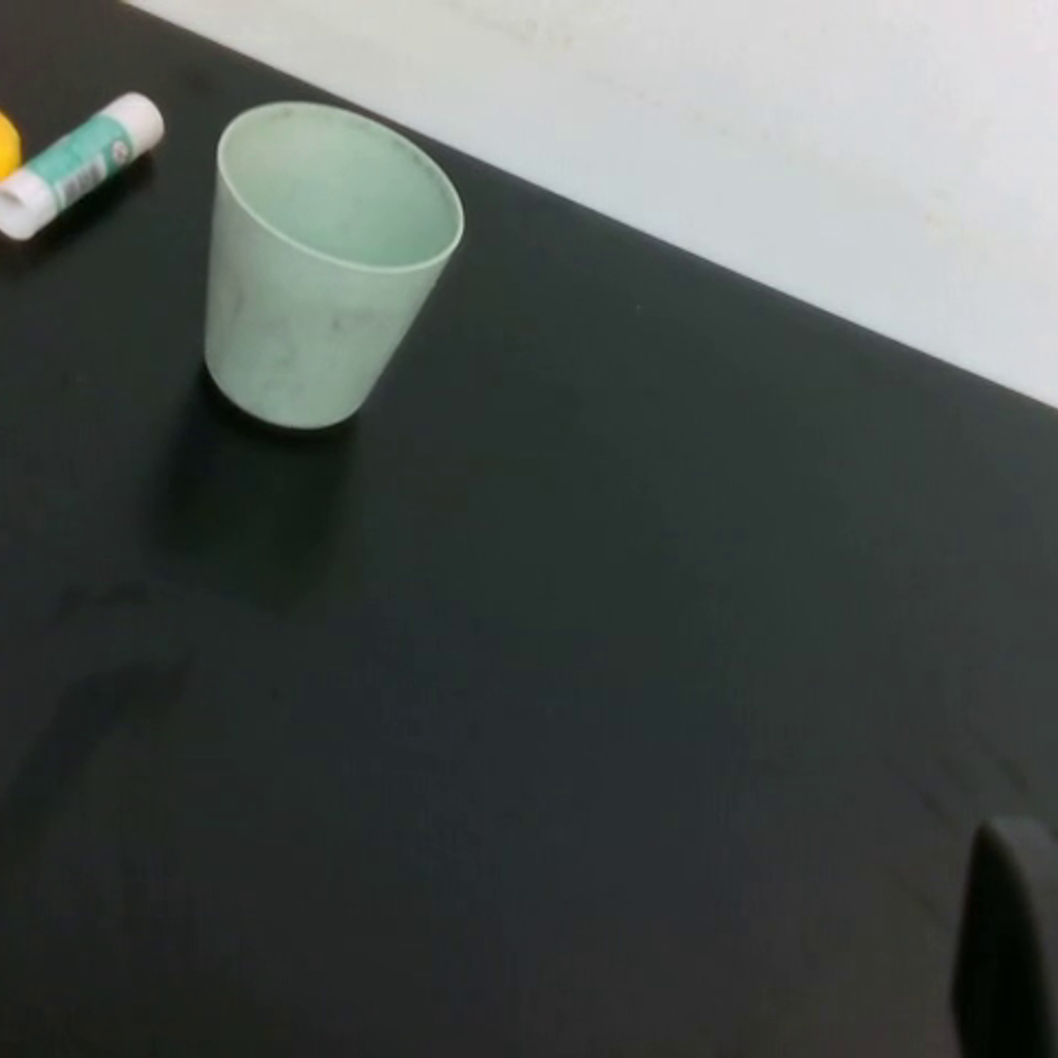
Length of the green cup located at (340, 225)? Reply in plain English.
Somewhere around 10.5 cm.
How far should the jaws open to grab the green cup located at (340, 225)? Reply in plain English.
It measures about 7.2 cm.
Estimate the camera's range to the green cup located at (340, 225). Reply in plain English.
Looks like 46.1 cm.
